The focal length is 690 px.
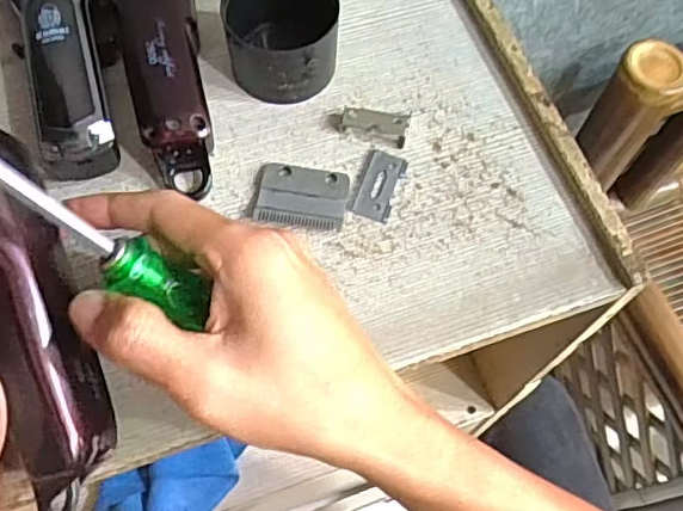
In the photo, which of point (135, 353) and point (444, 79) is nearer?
point (135, 353)

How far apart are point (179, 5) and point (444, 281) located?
0.199m

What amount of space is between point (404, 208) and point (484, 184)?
0.150ft

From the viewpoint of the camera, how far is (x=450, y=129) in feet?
1.248

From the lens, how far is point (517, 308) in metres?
0.339

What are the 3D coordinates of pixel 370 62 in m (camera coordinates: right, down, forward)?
(0.017, -0.112, 0.399)

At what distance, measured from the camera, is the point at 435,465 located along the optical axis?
27.2 centimetres

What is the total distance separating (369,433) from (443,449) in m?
0.035

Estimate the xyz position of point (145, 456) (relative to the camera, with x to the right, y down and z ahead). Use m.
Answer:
(-0.088, 0.090, 0.309)

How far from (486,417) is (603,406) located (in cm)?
48.6

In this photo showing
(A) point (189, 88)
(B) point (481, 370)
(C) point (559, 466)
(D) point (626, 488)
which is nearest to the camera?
(A) point (189, 88)

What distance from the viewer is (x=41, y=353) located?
267 mm

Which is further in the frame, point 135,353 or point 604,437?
point 604,437

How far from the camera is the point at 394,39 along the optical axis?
1.333 feet

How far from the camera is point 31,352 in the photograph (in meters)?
0.266

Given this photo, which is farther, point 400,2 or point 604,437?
point 604,437

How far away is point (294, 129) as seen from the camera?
379mm

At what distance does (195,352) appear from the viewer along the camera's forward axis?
0.816 feet

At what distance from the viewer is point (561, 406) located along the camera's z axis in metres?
0.731

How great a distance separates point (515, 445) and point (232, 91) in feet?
1.520

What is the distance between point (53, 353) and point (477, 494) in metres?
0.178

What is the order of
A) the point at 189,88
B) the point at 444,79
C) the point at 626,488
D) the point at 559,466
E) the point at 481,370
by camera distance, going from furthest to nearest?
1. the point at 626,488
2. the point at 559,466
3. the point at 481,370
4. the point at 444,79
5. the point at 189,88

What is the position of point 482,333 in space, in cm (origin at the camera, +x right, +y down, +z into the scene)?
(6.9, 3.8, 33.4)
